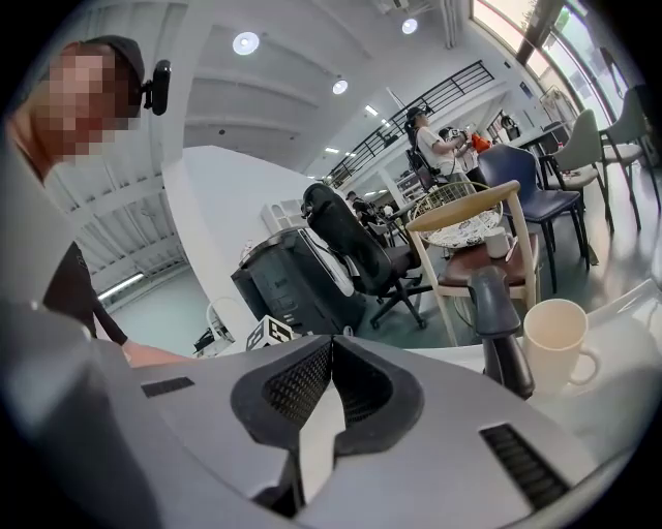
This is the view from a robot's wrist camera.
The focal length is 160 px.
The depth of the point at (268, 305) is 1.3 m.
Judging by eye, the point at (467, 243) is 0.6 m from the camera.
The point at (460, 241) lies at roughly 0.6 m from the camera.
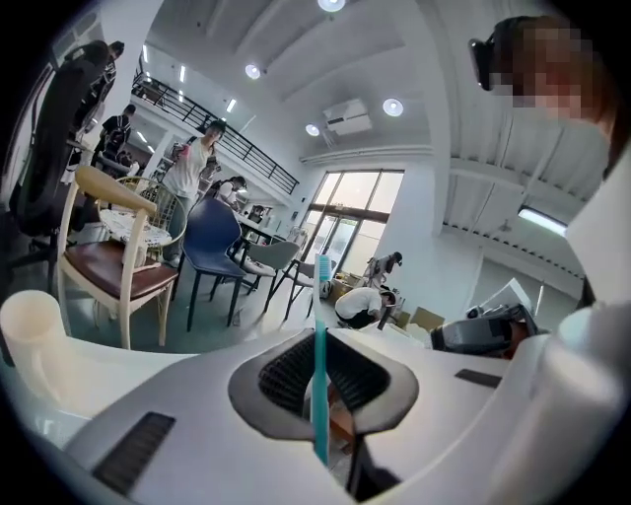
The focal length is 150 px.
The depth of the point at (283, 142) is 5.4 m.
Judging by eye, the point at (312, 143) is 6.0 m from the camera.
The point at (391, 153) lies at roughly 3.9 m from the camera.
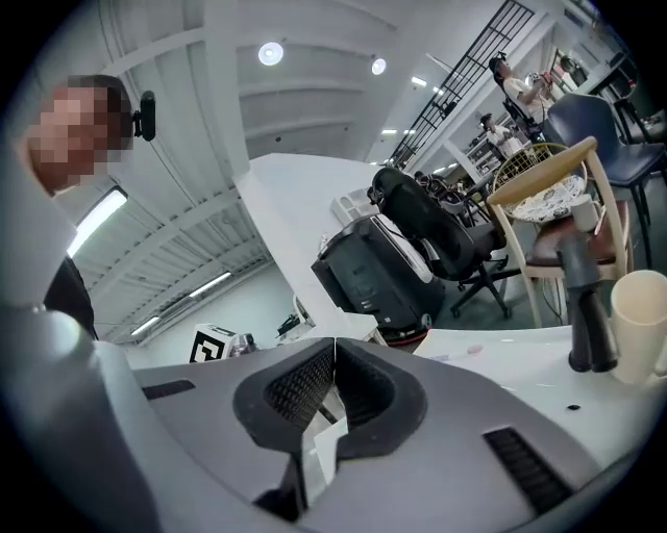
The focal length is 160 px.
The depth of the point at (412, 148) is 5.0 m.
Judging by eye, the point at (335, 251) is 1.3 m from the camera.
The point at (348, 173) lies at roughly 3.2 m from the camera.
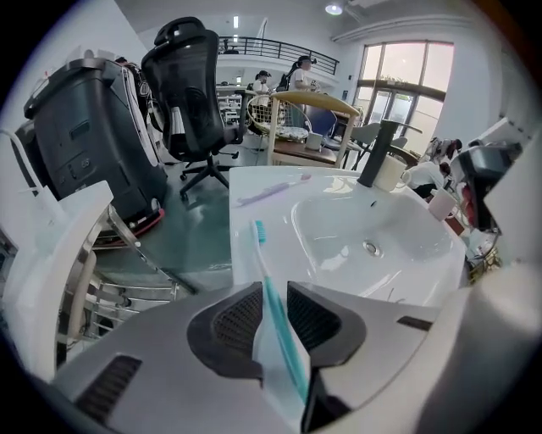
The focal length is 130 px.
The depth of the purple toothbrush near (273, 190) is 0.2 m.
Judging by eye, the point at (304, 148) is 0.7 m from the camera.
The point at (234, 155) lies at roughly 0.9 m from the camera.
